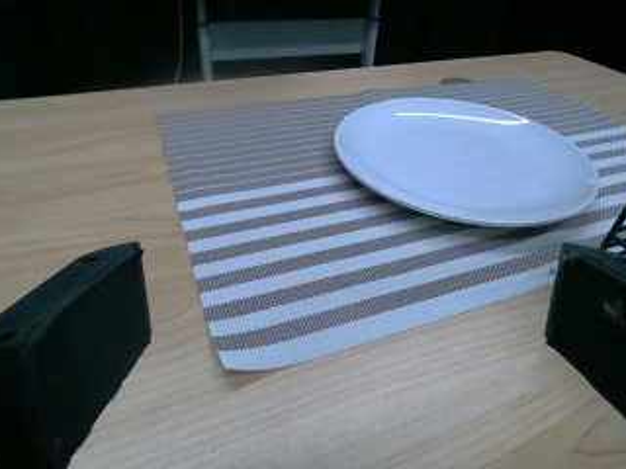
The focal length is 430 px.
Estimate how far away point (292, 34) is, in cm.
176.1
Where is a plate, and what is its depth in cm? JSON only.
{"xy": [452, 157], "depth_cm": 35.4}
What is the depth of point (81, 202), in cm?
29.3
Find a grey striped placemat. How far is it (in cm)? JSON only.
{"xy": [329, 268], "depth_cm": 25.1}
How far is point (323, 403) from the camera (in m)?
0.187
